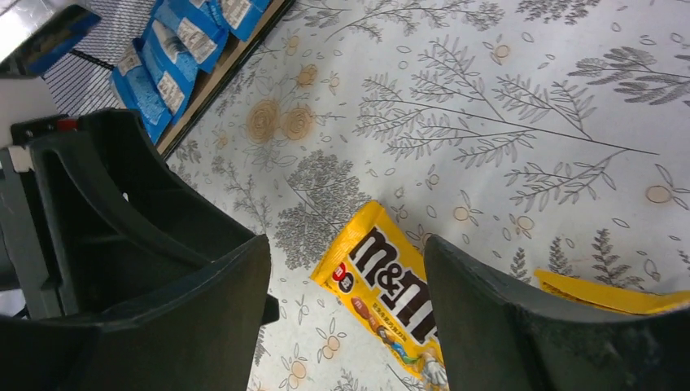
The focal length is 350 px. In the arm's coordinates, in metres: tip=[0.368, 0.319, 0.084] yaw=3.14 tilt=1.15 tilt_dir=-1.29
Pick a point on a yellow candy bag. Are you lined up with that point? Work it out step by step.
Yellow candy bag: pixel (369, 268)
Where the gripper would land if it went straight down: (404, 249)
Offset right in the image ≈ -0.019 m
Offset up in the image ≈ -0.010 m
Image right, in the arm's axes = (cos(yaw), sin(yaw)) = (cos(3.14), sin(3.14)) = (-1.000, 0.002)
Image up, in the arm's axes = (-sin(yaw), cos(yaw)) = (-0.002, -1.000)
Move = offset right × image right + offset up × image up = -0.019 × (-1.000, 0.002) + (-0.010) × (-0.002, -1.000) = (0.019, 0.010) m
New position = tip + move = (0.368, 0.319) + (0.019, 0.010) = (0.387, 0.329) m
Distance to move = √(0.019² + 0.010²) = 0.021 m
Lined up (within 0.02 m)? 0.021 ≥ 0.02, so no
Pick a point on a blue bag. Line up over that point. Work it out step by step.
Blue bag: pixel (133, 85)
Where the gripper would land if it went straight down: (404, 249)
Offset right in the image ≈ -0.276 m
Offset up in the image ≈ 0.173 m
Image right, in the arm's axes = (cos(yaw), sin(yaw)) = (cos(3.14), sin(3.14)) = (-1.000, 0.002)
Image up, in the arm's axes = (-sin(yaw), cos(yaw)) = (-0.002, -1.000)
Move = offset right × image right + offset up × image up = -0.276 × (-1.000, 0.002) + 0.173 × (-0.002, -1.000) = (0.276, -0.174) m
New position = tip + move = (0.368, 0.319) + (0.276, -0.174) = (0.644, 0.145) m
Distance to move = √(0.276² + (-0.174)²) = 0.326 m
Lined up before moving (within 0.02 m)? 0.326 ≥ 0.02, so no
